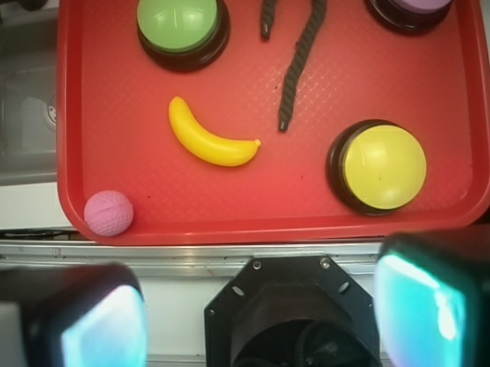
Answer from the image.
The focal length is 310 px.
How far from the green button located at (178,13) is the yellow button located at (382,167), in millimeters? 224mm
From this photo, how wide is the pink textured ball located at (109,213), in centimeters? 4.1cm
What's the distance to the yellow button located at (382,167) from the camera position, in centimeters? 26.1cm
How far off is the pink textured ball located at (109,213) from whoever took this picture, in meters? 0.266m
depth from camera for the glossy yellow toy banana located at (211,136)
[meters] 0.287m
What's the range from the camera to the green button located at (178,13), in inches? 10.5in
